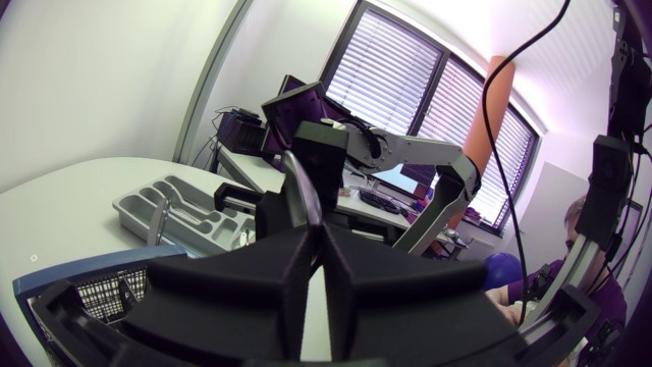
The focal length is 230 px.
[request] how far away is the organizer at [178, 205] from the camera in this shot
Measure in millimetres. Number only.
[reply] 578
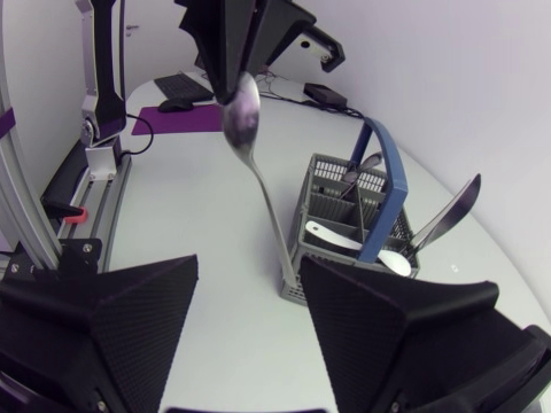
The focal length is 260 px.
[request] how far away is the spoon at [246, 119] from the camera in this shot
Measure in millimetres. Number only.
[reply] 105
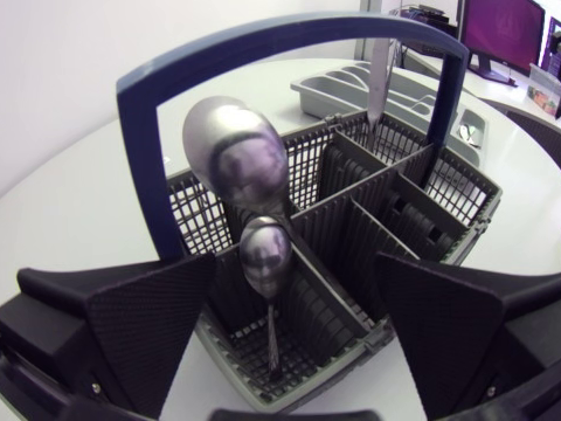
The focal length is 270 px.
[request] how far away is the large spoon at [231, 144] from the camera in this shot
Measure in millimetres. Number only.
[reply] 105
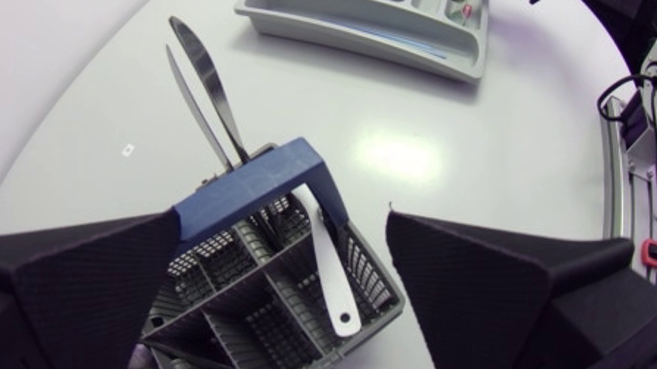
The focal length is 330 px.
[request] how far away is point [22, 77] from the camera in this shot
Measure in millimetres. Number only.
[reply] 386
